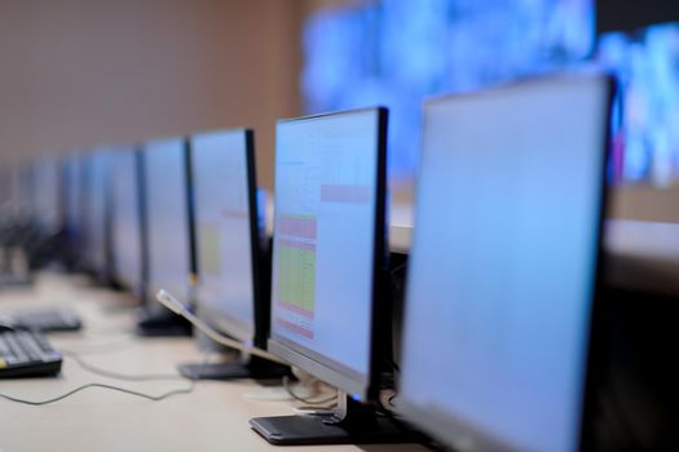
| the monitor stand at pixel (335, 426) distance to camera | 189 centimeters |
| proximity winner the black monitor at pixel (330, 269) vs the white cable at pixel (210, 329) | the black monitor |
